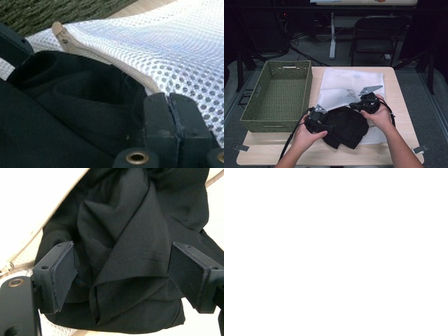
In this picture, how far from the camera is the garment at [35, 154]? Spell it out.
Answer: Nineteen centimetres
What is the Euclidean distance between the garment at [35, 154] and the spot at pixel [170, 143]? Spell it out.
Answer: Fourteen centimetres
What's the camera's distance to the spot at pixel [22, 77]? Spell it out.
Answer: Twenty-two centimetres
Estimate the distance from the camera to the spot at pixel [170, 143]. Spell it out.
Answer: Eight centimetres
